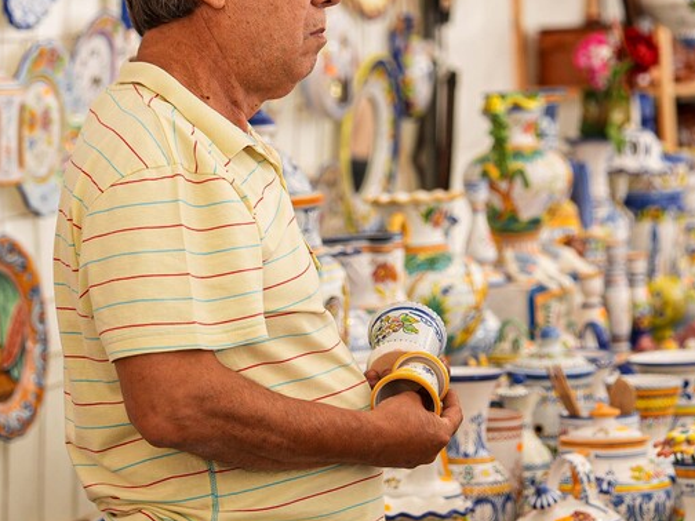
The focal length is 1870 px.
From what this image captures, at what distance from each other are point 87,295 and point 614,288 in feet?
7.55

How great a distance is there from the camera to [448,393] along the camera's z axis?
190 centimetres

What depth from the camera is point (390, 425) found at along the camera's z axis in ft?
5.80

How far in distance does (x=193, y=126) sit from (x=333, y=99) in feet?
9.00

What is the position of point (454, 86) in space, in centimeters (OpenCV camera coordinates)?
(29, -48, 514)

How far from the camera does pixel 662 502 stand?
2.67m

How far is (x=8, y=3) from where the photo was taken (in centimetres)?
329

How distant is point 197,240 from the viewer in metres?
1.69

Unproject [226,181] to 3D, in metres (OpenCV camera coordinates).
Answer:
(-0.11, -0.07, 1.72)

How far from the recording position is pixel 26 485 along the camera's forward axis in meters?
3.48

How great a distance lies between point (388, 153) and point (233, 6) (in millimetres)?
3080

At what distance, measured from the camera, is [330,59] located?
14.6 ft

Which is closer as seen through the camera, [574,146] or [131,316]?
[131,316]

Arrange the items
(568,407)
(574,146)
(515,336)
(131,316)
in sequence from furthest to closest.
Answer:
(574,146) → (515,336) → (568,407) → (131,316)

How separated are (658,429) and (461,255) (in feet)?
2.02

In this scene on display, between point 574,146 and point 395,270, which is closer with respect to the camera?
point 395,270

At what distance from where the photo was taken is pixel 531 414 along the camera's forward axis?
2.97 meters

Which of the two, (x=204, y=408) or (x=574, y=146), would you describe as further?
(x=574, y=146)

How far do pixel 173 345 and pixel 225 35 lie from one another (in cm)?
31

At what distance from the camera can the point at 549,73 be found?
220 inches

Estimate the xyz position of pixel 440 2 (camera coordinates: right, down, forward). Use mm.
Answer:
(251, -699, 5034)

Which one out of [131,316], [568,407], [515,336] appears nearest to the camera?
[131,316]

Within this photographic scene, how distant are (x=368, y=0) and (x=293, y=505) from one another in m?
3.02
